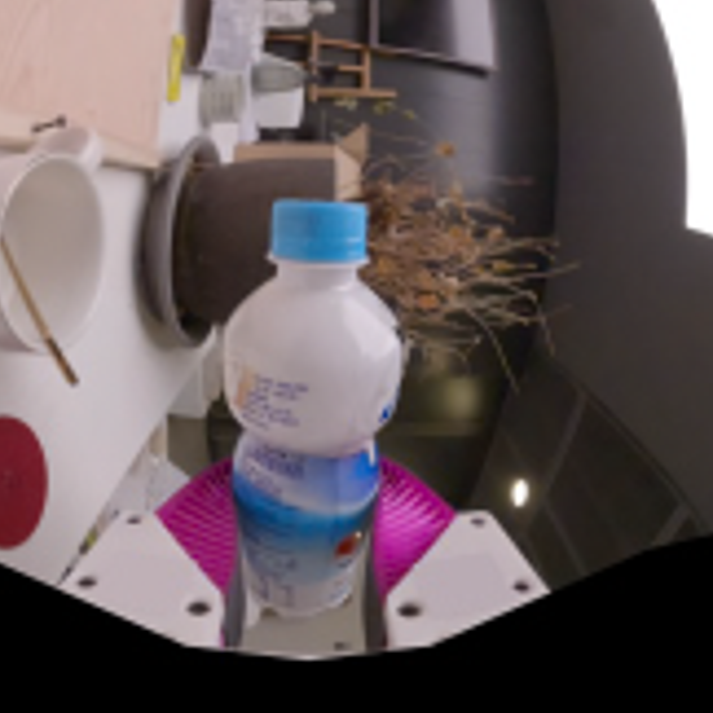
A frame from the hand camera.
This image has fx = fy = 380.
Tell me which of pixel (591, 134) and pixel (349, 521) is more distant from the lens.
Pixel (591, 134) is further.
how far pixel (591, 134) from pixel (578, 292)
It's about 113 cm.
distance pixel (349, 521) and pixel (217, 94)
My estimate is 56 cm.
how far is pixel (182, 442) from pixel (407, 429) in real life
Roughly 191 cm in a straight line.
